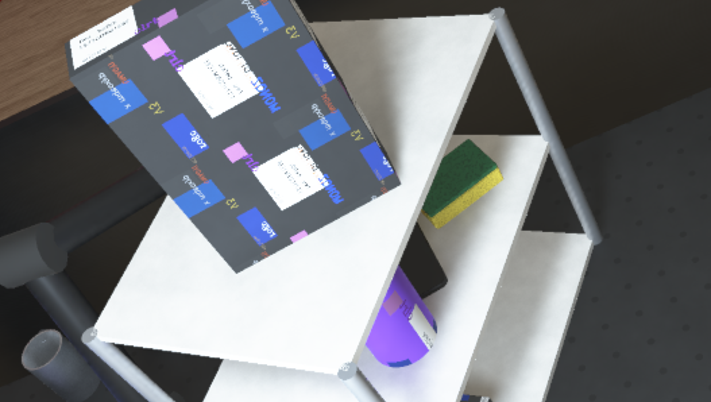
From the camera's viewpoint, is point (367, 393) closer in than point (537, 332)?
Yep
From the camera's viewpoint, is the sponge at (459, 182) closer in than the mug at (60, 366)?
Yep
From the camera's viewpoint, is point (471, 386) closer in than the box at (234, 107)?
Nope
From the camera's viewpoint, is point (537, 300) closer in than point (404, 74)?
Nope
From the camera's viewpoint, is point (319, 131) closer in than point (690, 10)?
Yep
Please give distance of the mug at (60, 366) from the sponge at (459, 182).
2.3 ft
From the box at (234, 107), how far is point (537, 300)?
2.0 ft
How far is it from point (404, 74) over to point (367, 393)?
1.2 ft
